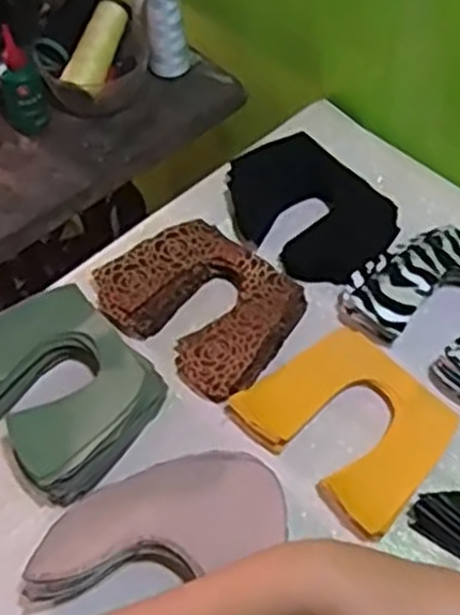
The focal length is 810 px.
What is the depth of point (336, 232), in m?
0.765
